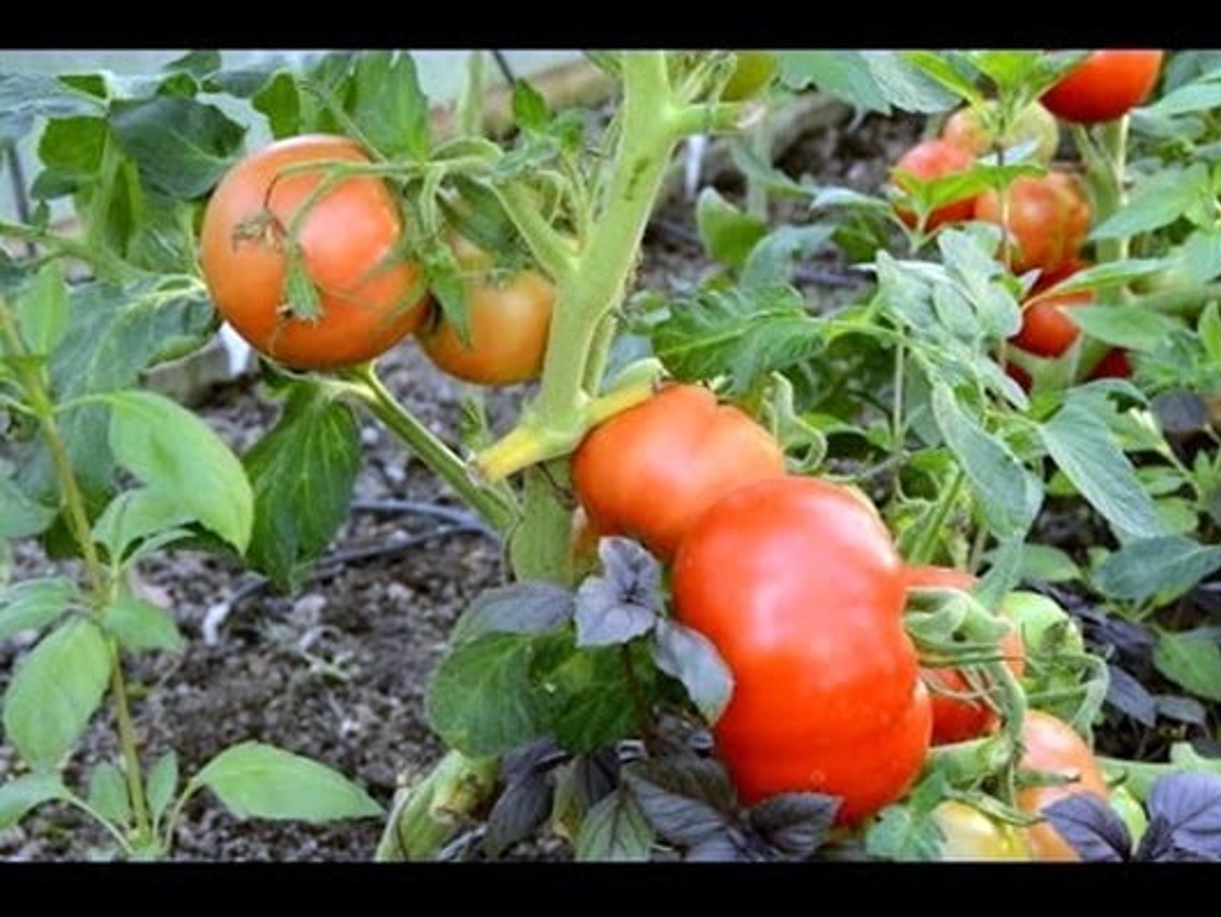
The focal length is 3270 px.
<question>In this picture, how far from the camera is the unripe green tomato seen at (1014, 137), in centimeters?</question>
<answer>150.4 centimeters</answer>
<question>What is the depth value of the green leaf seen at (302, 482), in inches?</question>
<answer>45.8 inches</answer>
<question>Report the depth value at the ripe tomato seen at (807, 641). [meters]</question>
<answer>0.984 meters</answer>
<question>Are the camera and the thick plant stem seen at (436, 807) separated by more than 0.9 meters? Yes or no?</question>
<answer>yes</answer>
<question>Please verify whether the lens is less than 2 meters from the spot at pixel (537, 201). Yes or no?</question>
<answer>yes</answer>
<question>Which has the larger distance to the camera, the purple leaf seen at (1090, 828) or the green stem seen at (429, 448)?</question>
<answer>the green stem</answer>
